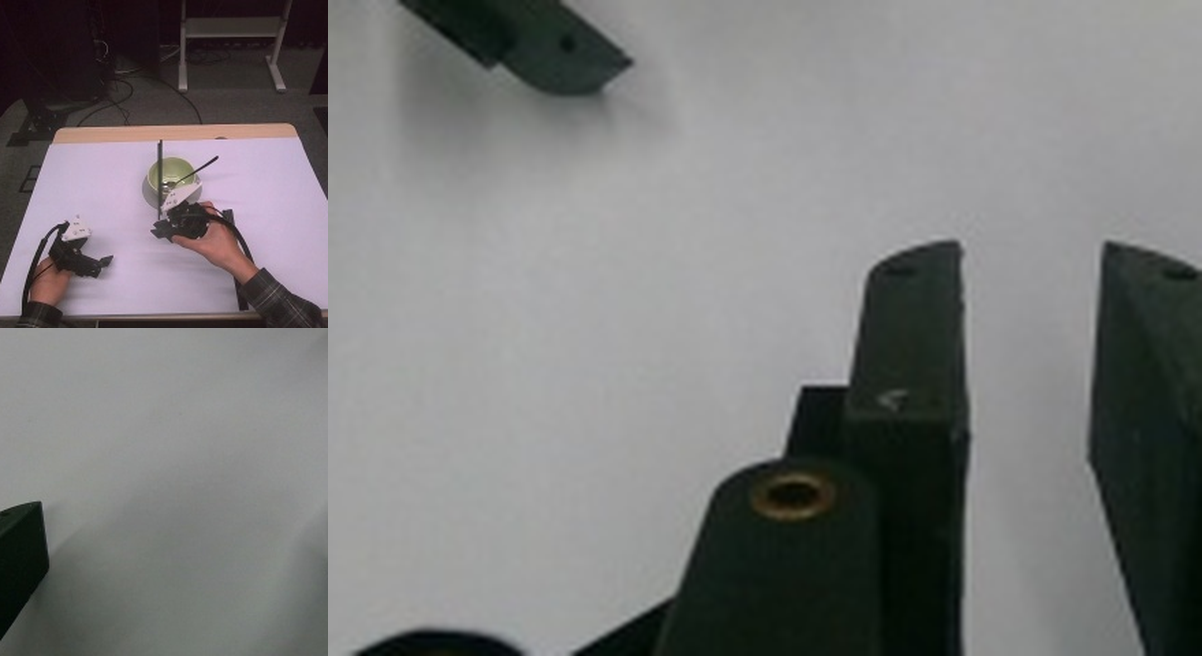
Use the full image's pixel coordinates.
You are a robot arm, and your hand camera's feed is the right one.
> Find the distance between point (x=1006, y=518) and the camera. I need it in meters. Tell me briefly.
Roughly 0.160 m from the viewpoint.
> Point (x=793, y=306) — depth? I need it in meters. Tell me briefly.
Around 0.184 m.
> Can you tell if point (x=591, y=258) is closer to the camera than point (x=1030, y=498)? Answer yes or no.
No.
